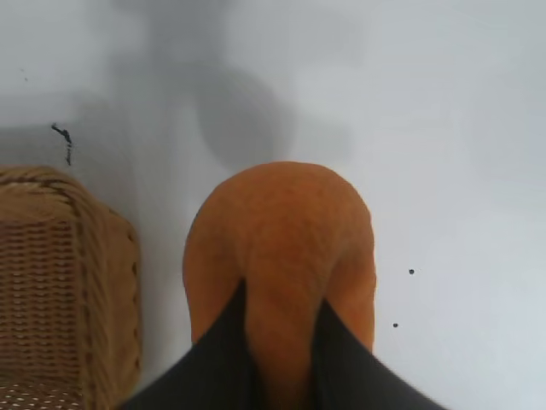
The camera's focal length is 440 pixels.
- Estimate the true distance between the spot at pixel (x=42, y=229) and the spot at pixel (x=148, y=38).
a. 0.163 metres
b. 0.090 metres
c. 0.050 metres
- a
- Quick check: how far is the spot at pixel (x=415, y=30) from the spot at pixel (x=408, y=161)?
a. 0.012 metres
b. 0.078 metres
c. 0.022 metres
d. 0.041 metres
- b
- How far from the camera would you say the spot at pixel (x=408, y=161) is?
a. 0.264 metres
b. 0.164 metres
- a
